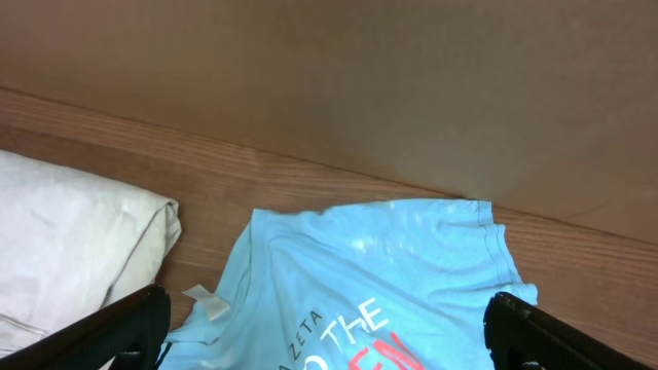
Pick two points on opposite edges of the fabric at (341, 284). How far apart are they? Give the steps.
Physical size ≈ 38.3 cm
Endpoints: (218, 285), (525, 283)
Apparent size = sqrt((525 - 218)^2 + (285 - 283)^2) = 307 px
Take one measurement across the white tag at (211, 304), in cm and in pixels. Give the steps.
Physical size ≈ 4.6 cm
Endpoints: (193, 286), (221, 314)
Apparent size = sqrt((221 - 193)^2 + (314 - 286)^2) = 40 px
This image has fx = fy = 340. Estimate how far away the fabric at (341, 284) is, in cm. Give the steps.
Depth = focal length * physical size / apparent size = 340 * 38.3 / 307 = 42.4 cm
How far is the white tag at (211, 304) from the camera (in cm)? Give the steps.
Depth = focal length * physical size / apparent size = 340 * 4.6 / 40 = 39.1 cm
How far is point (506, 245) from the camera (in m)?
0.45
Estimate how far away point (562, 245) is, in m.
0.46
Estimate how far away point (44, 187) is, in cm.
33.0
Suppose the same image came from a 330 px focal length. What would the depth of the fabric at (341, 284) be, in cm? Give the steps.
Depth = focal length * physical size / apparent size = 330 * 38.3 / 307 = 41.2 cm
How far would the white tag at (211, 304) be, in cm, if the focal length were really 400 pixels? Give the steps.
Depth = focal length * physical size / apparent size = 400 * 4.6 / 40 = 46.0 cm
